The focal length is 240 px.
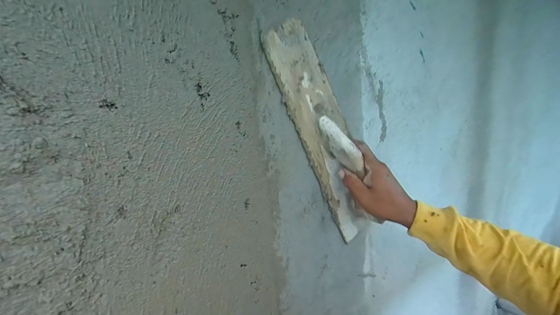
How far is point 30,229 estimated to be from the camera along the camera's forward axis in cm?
23.1

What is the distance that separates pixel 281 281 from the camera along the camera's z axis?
0.404 meters

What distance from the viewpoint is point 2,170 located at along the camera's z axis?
21.9 cm

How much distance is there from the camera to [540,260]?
29.4cm

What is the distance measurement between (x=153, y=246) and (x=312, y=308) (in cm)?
31.8

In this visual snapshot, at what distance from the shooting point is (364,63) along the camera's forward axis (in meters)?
0.449

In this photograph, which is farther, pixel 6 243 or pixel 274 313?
pixel 274 313

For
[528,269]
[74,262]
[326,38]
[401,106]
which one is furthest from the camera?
[401,106]

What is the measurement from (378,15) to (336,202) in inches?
14.34

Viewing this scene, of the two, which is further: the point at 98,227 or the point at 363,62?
the point at 363,62

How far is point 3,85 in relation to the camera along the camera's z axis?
8.34 inches

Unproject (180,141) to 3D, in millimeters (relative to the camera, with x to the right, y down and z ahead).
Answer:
(-122, -19, 297)

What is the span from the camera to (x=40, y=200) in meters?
0.234

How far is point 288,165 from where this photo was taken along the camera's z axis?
0.386 meters

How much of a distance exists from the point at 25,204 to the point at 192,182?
0.498ft

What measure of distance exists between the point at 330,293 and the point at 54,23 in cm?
55.3

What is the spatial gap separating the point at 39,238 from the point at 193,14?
0.286 metres

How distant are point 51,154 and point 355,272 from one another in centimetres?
51.6

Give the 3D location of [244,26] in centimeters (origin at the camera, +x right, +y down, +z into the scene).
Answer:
(-4.7, -17.5, 32.4)

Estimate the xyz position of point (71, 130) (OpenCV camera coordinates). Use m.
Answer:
(-0.207, -0.026, 0.241)

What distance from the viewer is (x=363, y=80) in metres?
0.456

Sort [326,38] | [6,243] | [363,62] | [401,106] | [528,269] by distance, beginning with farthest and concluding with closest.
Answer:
[401,106] → [363,62] → [326,38] → [528,269] → [6,243]
